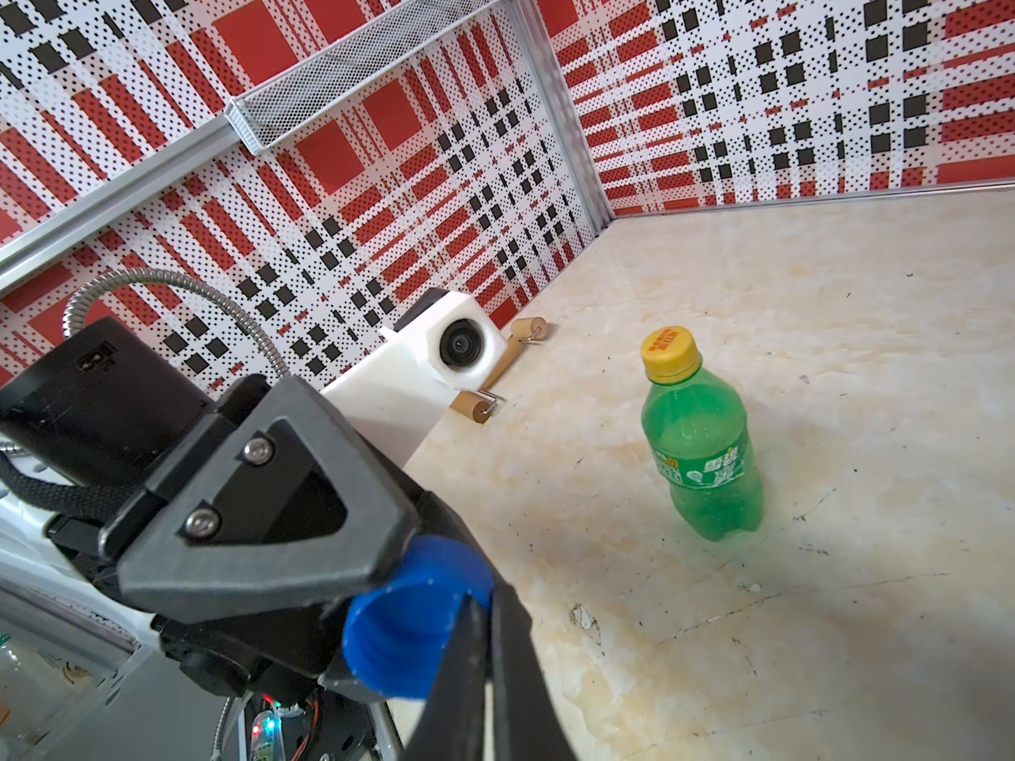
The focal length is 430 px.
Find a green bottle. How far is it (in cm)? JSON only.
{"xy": [696, 421], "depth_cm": 25.6}
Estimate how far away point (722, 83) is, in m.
0.58
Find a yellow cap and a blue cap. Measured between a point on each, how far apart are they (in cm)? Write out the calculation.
Yellow cap: at (670, 352), depth ~ 24.3 cm
Blue cap: at (399, 619), depth ~ 9.5 cm
Gap in the image plane ~ 13.8 cm
Depth gap = 24.3 - 9.5 = 14.8 cm
Straight-line distance = sqrt(gap in the image plane**2 + depth gap**2) = sqrt(13.8**2 + 14.8**2) = 20.2 cm
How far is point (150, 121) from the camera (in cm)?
49.0
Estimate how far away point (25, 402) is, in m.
0.13
